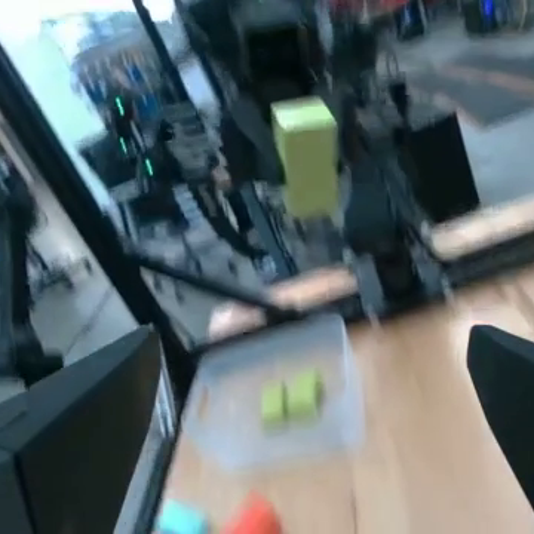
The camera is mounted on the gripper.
Input: whats the distance gripper tips -> the green-lit box near 303,119
Tell me briefly.
Output: Looks like 180 mm.
